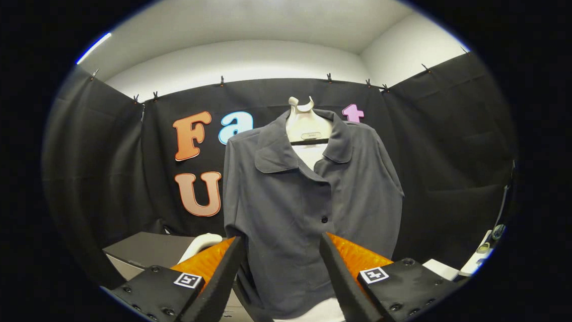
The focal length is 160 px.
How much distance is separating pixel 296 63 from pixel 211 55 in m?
0.849

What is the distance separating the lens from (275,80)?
3.507 ft

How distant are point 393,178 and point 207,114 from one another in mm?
1091

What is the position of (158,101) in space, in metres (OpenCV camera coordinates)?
(-0.968, -0.549, 0.867)

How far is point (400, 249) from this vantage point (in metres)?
0.902

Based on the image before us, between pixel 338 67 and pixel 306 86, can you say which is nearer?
pixel 306 86

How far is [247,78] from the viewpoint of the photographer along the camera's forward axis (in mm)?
1157

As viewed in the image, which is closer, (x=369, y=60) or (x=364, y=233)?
(x=364, y=233)

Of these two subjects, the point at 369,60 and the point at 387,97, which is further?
the point at 369,60

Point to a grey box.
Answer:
(147, 252)

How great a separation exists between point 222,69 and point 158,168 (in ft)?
3.518

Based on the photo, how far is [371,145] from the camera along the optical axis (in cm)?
39.0

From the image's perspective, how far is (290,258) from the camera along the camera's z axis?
0.302m

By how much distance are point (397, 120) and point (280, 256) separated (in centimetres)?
148.0

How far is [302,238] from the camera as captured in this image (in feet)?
1.039

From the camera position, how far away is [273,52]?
1.259 m

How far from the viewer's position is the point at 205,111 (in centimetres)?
96.5

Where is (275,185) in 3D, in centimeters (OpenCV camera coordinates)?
(-2.1, 5.8, 33.6)

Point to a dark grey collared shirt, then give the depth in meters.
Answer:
[300,199], 0.332 meters

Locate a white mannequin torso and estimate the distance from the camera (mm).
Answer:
(308, 126), 393 mm
